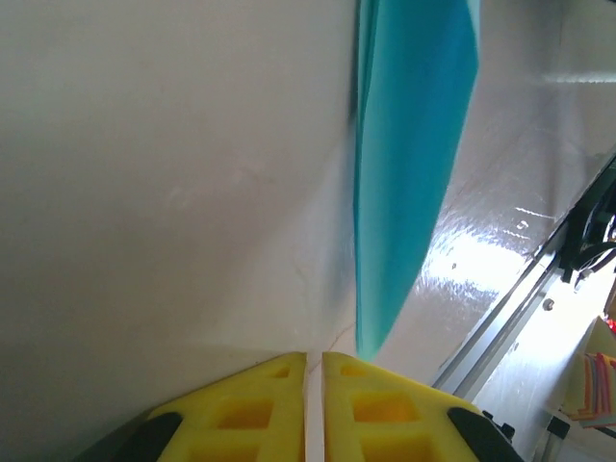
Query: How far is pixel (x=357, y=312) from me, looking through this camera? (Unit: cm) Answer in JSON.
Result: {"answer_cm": 9.4}
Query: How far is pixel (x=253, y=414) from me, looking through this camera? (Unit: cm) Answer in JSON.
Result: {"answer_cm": 7.2}
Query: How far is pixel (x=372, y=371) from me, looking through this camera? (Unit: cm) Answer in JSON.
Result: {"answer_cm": 7.9}
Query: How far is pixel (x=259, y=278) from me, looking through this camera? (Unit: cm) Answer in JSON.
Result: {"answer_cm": 7.6}
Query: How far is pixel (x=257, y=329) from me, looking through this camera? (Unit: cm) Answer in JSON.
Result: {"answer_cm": 8.1}
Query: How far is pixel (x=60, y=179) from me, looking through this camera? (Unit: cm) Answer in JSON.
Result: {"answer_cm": 4.7}
